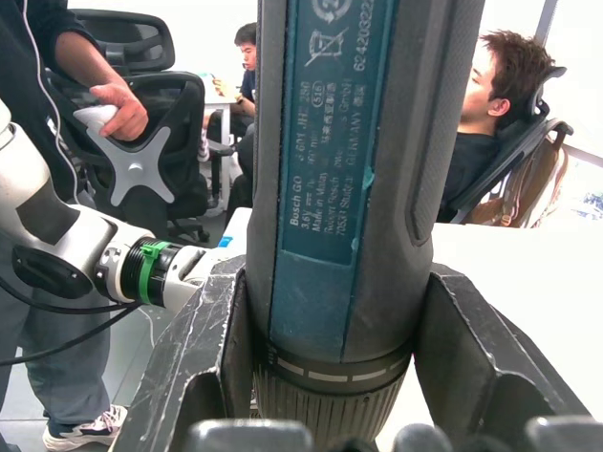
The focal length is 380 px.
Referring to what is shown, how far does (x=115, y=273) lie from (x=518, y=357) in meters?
0.330

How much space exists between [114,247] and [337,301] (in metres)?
0.317

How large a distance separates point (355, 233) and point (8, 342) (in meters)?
0.755

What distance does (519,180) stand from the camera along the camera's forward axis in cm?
103.8

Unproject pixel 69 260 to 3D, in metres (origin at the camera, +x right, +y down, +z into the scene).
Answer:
(-0.198, 0.029, 0.318)

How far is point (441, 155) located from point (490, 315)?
0.029 meters

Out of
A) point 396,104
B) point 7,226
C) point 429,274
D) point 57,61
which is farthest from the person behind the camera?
point 57,61

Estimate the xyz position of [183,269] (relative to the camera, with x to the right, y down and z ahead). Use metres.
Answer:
(-0.100, 0.037, 0.318)

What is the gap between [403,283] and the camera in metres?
0.068

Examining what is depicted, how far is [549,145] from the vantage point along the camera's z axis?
1004mm

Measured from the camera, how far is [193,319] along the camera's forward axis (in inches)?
2.55

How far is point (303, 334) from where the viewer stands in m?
0.071

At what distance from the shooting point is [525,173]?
103.2cm

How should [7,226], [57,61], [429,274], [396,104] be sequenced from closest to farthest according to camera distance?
[396,104]
[429,274]
[7,226]
[57,61]

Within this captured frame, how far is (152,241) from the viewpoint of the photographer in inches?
13.47

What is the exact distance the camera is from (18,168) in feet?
0.958

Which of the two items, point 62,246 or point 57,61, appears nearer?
point 62,246

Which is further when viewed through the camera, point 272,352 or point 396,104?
point 272,352

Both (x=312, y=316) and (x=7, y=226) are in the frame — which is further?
(x=7, y=226)

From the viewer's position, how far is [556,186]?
3.435ft

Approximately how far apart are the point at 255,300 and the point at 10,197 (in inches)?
12.28

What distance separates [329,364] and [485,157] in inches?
41.03

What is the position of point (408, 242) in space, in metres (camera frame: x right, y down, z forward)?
(0.018, 0.003, 0.064)
